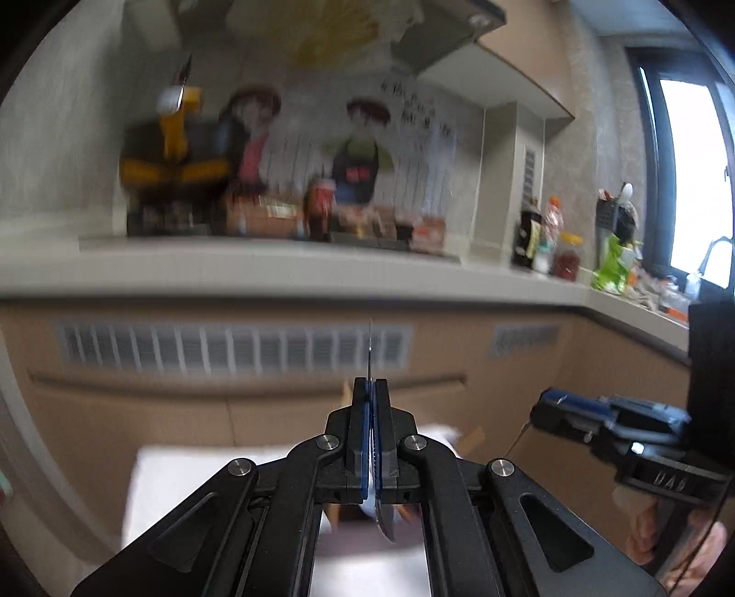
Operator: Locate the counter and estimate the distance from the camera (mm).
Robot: (x=276, y=271), 319 millimeters
